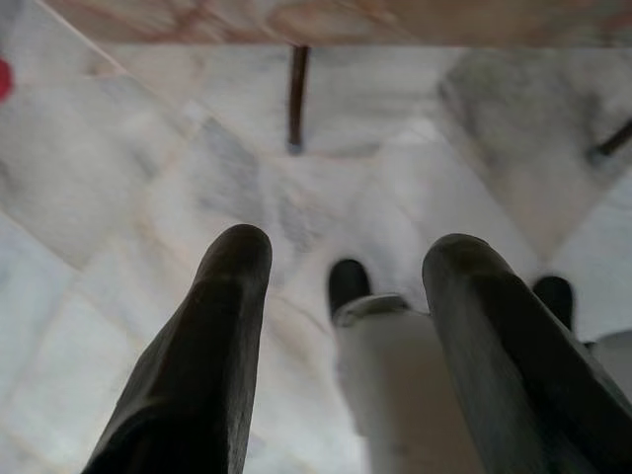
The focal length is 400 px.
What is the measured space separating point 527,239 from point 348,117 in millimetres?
335

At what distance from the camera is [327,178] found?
0.62 m

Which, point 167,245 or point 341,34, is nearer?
point 341,34

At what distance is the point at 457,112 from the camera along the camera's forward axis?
0.61 meters

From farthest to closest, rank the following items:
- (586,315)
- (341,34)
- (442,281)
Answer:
(586,315) → (341,34) → (442,281)

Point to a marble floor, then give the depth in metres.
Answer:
(148,158), 0.621 metres

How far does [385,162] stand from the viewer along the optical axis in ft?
2.02

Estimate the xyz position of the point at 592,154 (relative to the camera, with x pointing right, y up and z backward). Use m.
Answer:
(0.414, 0.116, -0.602)

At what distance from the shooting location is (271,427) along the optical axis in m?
0.62

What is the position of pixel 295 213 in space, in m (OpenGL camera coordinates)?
(-0.038, 0.027, -0.617)

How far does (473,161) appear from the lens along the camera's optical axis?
613 millimetres

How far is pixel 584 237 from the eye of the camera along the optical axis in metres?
0.60

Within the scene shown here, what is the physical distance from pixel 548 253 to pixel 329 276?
1.110 ft

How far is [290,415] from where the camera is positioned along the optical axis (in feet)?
2.02

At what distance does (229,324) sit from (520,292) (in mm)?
52

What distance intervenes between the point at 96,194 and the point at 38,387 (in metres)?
0.33

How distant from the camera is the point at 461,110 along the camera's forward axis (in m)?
0.61
